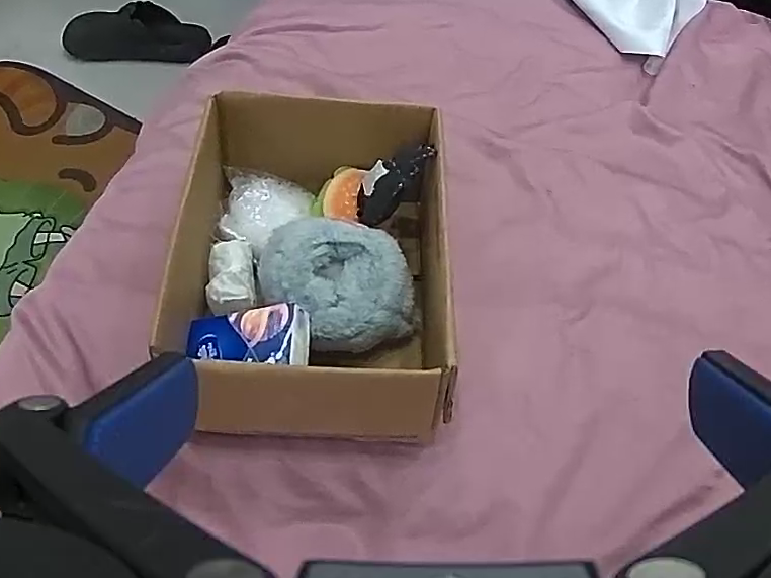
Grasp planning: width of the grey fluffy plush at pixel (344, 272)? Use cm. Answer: 9.1 centimeters
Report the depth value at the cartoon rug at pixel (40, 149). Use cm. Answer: 113.8 centimeters
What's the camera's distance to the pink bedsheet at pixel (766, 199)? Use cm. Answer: 61.0 centimeters
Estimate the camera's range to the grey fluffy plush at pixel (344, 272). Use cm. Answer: 44.2 centimeters
